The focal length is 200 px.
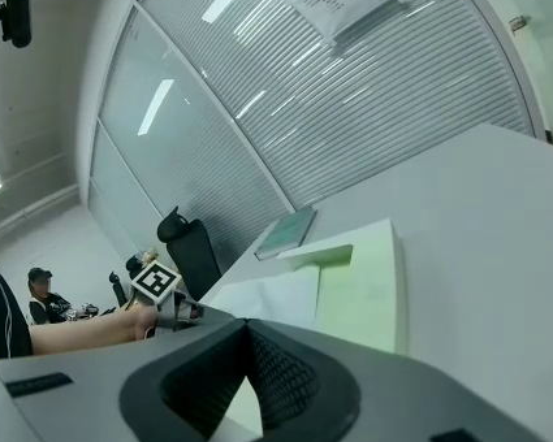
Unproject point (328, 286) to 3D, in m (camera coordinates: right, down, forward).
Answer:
(0.094, 0.117, 0.340)

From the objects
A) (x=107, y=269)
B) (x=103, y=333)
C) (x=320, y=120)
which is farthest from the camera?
(x=107, y=269)

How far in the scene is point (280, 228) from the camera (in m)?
0.75

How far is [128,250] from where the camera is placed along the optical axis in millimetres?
2414

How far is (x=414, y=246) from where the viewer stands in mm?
300

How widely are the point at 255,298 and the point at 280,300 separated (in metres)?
0.09

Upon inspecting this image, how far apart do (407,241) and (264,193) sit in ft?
2.54

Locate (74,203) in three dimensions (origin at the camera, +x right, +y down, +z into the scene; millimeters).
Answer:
(-3587, -347, 2466)

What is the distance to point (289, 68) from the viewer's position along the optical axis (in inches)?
26.67

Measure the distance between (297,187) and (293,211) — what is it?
121 millimetres

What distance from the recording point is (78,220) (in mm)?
2461

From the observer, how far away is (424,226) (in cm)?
32.2

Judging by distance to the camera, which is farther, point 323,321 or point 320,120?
point 320,120

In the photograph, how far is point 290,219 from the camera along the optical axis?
769 mm

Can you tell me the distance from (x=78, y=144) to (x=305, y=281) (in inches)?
119.43

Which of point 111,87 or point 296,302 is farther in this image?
point 111,87

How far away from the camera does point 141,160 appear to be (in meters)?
1.31

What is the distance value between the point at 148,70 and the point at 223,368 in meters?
1.49

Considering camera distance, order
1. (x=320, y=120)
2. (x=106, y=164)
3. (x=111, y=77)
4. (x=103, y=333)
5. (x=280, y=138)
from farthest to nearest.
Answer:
1. (x=106, y=164)
2. (x=111, y=77)
3. (x=280, y=138)
4. (x=320, y=120)
5. (x=103, y=333)

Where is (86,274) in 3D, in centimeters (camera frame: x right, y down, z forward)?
(-316.1, 90.8, 234.9)

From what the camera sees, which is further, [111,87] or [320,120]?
[111,87]

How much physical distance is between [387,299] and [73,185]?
4087mm

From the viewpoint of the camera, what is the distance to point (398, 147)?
26.50 inches
